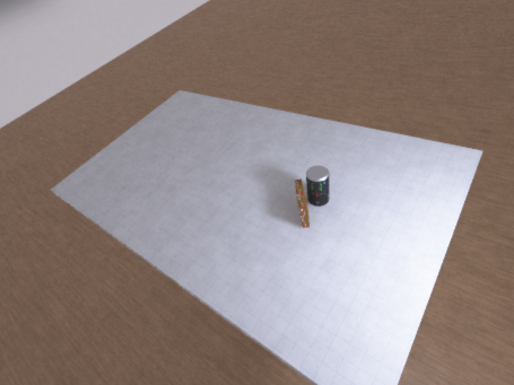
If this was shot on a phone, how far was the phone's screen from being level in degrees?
~43°

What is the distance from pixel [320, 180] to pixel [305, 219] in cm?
~12 cm

